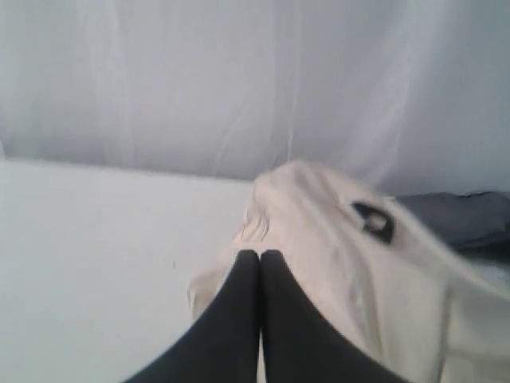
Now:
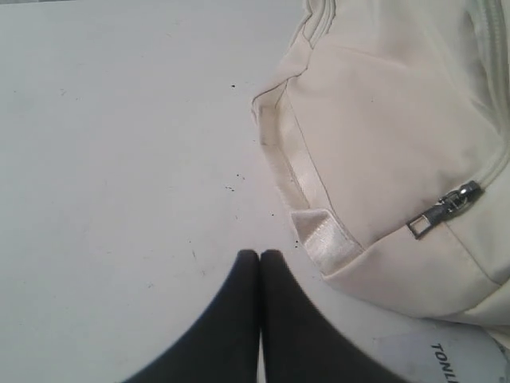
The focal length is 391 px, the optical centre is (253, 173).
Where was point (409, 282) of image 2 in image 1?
out of view
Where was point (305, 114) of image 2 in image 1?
hidden
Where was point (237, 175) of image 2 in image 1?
hidden
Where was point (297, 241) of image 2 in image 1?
out of view
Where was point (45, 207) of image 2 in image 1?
out of view
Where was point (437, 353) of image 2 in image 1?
out of view
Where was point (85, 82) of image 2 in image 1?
[35, 266]
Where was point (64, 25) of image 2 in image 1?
[28, 200]
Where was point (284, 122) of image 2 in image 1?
hidden
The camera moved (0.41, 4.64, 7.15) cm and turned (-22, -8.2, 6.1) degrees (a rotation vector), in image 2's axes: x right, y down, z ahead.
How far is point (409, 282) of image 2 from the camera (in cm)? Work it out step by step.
In image 1: out of view, so can't triangulate
Depth ~ 21.9 cm
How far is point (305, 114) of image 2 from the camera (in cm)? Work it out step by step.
In image 1: hidden, so can't triangulate
Depth ~ 31.7 cm
